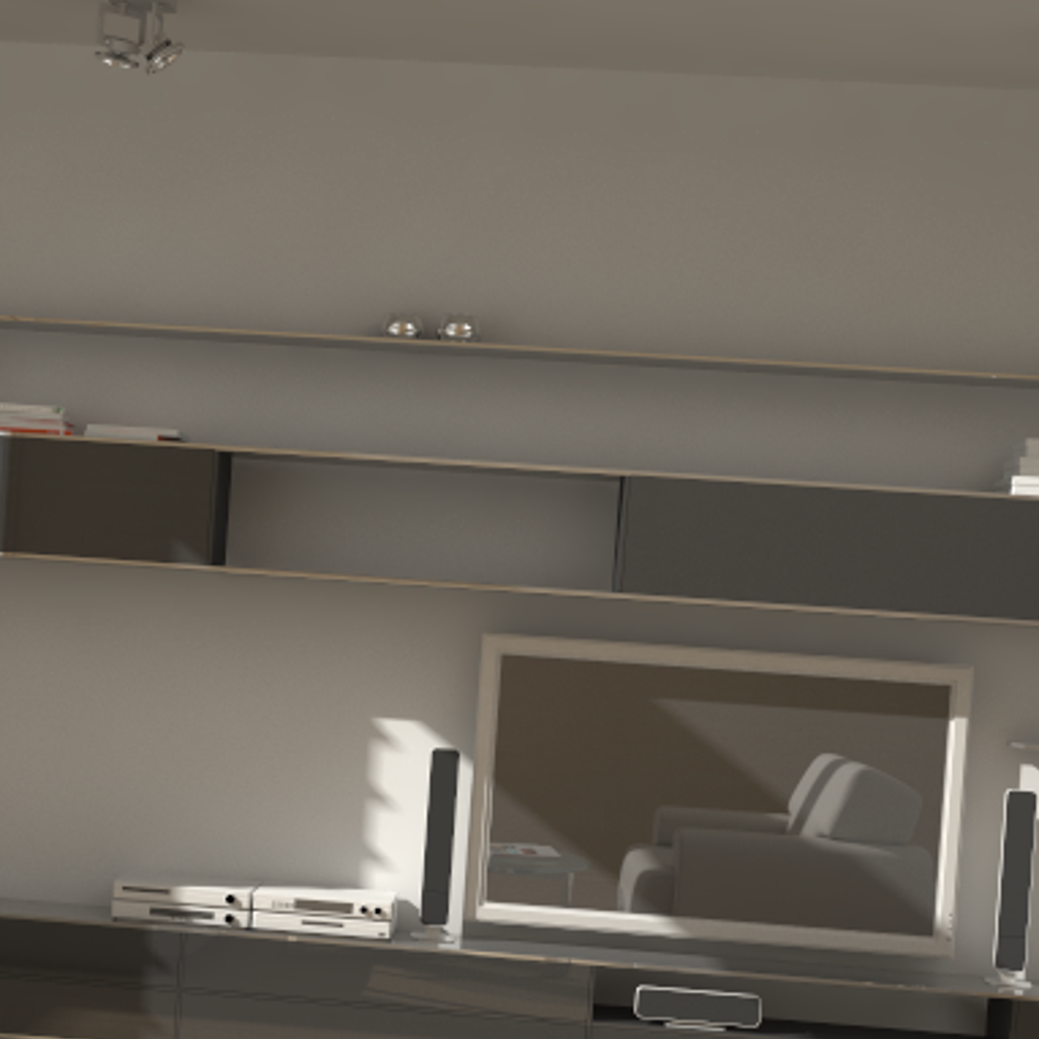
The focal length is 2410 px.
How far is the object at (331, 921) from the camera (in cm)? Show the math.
Edges: (251, 912), (395, 923)
Real size ≈ 36.6 cm
Apparent size = √((395 − 251)² + (923 − 912)²) = 144 px
Depth = focal length × real size / apparent size = 2410 × 36.6 / 144 = 612.5 cm
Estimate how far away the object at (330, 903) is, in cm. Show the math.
Edges: (251, 900), (393, 906)
Real size ≈ 36.0 cm
Apparent size = √((393 − 251)² + (906 − 900)²) = 142 px
Depth = focal length × real size / apparent size = 2410 × 36.0 / 142 = 611.0 cm
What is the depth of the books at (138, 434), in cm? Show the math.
Edges: (84, 430), (180, 436)
Real size ≈ 24.4 cm
Apparent size = √((180 − 84)² + (436 − 430)²) = 96 px
Depth = focal length × real size / apparent size = 2410 × 24.4 / 96 = 612.5 cm
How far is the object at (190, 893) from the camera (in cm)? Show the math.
Edges: (112, 894), (250, 894)
Real size ≈ 35.2 cm
Apparent size = 250 − 112 = 138 px
Depth = focal length × real size / apparent size = 2410 × 35.2 / 138 = 614.7 cm
